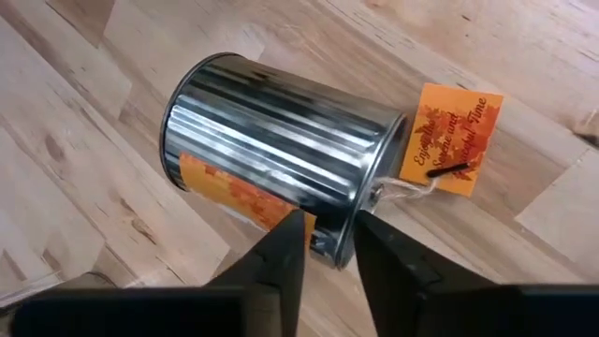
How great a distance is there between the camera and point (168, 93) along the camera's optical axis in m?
0.229

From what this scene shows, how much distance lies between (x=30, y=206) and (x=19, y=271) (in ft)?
0.271

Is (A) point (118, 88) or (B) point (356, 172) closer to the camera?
(B) point (356, 172)

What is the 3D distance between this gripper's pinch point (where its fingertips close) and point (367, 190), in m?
0.017

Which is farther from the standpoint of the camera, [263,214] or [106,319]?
[263,214]

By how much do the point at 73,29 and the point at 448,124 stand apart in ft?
1.018

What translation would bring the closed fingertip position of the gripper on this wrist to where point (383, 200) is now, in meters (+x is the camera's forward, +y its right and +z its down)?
(0.068, 0.035, 0.000)

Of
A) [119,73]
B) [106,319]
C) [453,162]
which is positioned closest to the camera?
[106,319]

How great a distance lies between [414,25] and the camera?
0.161 meters

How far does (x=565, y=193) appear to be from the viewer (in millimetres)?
146

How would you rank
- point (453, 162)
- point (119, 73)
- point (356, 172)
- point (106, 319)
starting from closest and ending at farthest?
point (106, 319)
point (356, 172)
point (453, 162)
point (119, 73)

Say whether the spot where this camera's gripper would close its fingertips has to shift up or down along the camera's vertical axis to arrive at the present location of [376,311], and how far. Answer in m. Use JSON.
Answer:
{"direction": "down", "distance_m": 0.020}

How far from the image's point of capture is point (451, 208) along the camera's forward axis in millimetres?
165

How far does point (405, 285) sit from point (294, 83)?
0.089m

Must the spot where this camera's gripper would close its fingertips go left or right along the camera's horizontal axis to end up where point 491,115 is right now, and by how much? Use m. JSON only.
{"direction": "right", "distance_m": 0.073}

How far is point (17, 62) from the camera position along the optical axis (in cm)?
29.6

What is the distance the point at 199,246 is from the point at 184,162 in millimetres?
128

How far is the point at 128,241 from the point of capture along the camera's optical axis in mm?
264

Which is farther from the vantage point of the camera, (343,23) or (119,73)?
(119,73)

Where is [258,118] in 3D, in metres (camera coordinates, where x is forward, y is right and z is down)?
(0.115, -0.018, -0.019)

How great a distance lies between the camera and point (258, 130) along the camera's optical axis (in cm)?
11.3

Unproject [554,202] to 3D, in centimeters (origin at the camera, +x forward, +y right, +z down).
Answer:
(14.8, 12.2, 1.7)

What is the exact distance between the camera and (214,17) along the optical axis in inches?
8.12

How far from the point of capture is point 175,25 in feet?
0.720

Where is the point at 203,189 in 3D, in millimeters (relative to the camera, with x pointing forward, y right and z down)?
(130, -44, 9)

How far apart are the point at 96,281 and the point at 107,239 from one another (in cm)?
3.8

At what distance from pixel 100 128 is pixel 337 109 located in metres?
0.241
